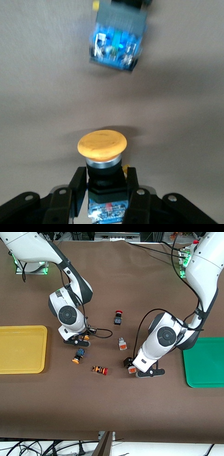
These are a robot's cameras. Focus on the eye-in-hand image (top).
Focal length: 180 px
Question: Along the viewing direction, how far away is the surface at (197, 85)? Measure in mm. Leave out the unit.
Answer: 157

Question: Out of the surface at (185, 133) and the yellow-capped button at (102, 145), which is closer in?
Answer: yellow-capped button at (102, 145)

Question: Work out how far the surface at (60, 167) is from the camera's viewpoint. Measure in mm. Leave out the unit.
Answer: 194

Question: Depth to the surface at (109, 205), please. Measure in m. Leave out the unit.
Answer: 0.150

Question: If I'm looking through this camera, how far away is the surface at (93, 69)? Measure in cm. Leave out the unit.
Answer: 15.8

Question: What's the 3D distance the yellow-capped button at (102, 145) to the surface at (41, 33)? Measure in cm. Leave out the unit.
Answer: 10.5

